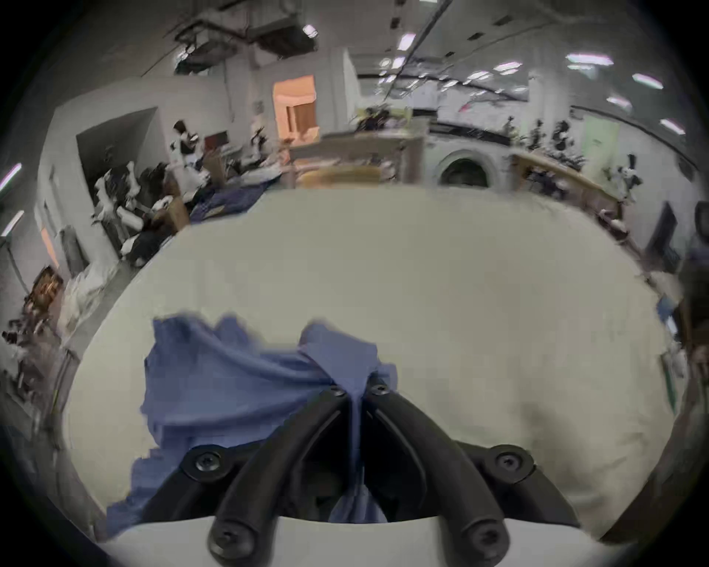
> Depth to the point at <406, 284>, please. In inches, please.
13.6 in
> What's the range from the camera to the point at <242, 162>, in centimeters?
278.9 cm
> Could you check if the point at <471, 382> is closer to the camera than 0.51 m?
Yes
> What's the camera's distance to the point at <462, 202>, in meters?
0.625 m
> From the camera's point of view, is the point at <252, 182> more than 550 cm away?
No
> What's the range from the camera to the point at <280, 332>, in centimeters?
28.5 cm
